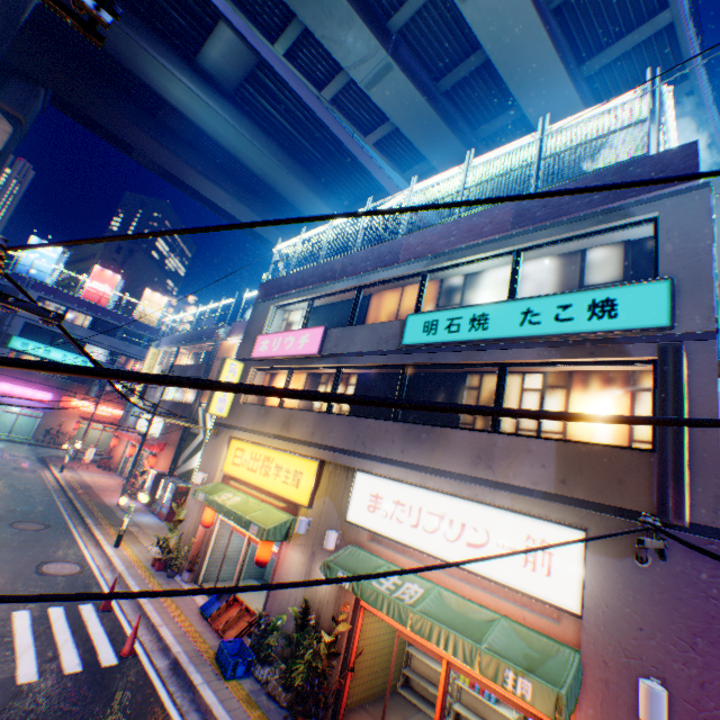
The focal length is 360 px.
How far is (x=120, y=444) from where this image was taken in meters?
32.6

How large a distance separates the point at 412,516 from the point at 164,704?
6.53 m

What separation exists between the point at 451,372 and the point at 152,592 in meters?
8.32

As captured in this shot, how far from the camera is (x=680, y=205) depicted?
266 inches

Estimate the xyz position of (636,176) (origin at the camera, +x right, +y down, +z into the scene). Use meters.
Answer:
(5.72, -3.81, 7.46)

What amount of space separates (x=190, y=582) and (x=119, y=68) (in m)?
30.2

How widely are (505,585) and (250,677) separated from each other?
6.84 metres

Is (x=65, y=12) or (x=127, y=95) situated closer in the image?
(x=65, y=12)

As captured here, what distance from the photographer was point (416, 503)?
8312 mm

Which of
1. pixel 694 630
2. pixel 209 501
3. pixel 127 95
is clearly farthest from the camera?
pixel 127 95

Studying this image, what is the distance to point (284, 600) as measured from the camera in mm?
10164

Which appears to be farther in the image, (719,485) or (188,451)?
(188,451)

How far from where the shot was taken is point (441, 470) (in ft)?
26.5

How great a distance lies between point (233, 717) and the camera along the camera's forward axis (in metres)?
7.46

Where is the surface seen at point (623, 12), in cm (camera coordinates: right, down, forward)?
(1059, -1393, 1445)

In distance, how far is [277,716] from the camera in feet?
25.5

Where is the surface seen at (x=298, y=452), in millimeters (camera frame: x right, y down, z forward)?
(-2112, 3196, 12398)

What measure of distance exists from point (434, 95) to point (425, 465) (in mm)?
19036

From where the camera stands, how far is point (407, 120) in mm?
19047

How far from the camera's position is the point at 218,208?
35.9 metres

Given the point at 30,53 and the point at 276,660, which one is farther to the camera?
the point at 30,53

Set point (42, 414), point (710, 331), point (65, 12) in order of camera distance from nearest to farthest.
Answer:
point (65, 12)
point (710, 331)
point (42, 414)

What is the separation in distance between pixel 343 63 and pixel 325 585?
21326 mm
